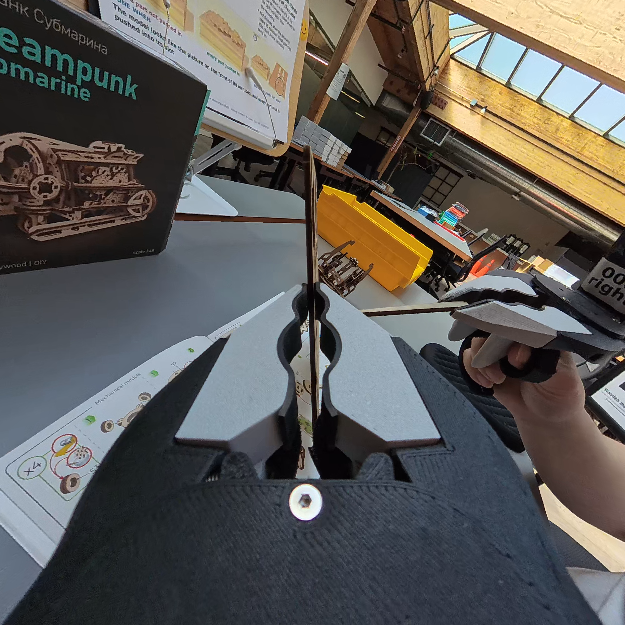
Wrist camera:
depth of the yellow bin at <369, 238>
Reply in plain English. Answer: The camera is 612 mm from the yellow bin at <369, 238>.
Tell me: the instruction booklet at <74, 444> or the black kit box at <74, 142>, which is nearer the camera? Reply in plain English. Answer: The instruction booklet, by the look of it.
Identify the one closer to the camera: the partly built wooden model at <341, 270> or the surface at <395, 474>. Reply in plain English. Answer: The surface at <395, 474> is the nearer one.
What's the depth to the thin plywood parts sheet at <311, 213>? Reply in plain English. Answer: Maybe 127 mm.
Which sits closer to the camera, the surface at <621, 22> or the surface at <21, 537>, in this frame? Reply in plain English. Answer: The surface at <21, 537> is the nearer one.
